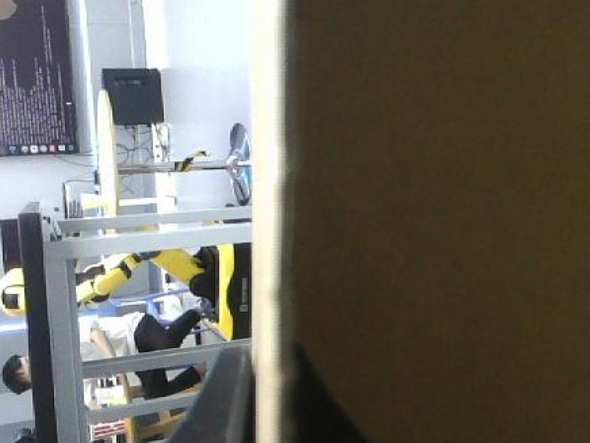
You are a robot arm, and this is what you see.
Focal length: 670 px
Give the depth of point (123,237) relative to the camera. The depth is 148.5 cm.
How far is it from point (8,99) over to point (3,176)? I'd say 49.8 cm.
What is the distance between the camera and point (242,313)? About 280.4 cm.
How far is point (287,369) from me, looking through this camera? Maybe 10.5 cm.
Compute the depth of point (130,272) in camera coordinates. About 272.7 cm.
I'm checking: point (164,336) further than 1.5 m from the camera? yes
